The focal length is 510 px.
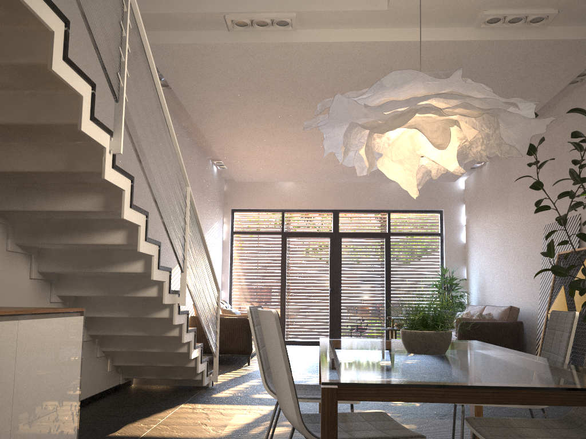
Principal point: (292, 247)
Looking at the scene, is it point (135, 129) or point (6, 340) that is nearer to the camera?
point (6, 340)

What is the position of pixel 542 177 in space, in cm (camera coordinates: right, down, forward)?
(345, -97, 702)

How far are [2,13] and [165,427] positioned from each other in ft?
9.34

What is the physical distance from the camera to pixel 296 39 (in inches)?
192

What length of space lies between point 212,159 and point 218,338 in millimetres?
4752

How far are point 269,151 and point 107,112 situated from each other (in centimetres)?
385

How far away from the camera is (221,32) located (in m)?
4.91

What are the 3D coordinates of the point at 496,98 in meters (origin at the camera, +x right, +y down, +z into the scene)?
(0.90, -0.66, 2.24)

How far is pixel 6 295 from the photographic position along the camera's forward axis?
334cm

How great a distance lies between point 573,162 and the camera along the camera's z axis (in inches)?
190

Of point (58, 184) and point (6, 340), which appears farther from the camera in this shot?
point (58, 184)

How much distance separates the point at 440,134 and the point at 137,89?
73.4 inches

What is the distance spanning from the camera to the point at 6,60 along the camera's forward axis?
225 cm

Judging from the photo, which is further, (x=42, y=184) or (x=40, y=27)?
(x=42, y=184)

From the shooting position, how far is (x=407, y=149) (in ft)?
7.54

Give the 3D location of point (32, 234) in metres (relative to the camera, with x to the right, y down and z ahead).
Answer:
(-1.73, -0.08, 3.38)

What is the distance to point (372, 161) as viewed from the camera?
2329 mm

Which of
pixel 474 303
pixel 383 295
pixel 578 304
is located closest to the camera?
pixel 578 304

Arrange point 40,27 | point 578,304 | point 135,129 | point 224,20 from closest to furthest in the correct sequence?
point 40,27
point 135,129
point 224,20
point 578,304

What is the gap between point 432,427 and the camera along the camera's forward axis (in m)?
3.85

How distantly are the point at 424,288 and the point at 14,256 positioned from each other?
874cm

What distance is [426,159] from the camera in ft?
8.57

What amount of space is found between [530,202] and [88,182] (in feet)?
21.1
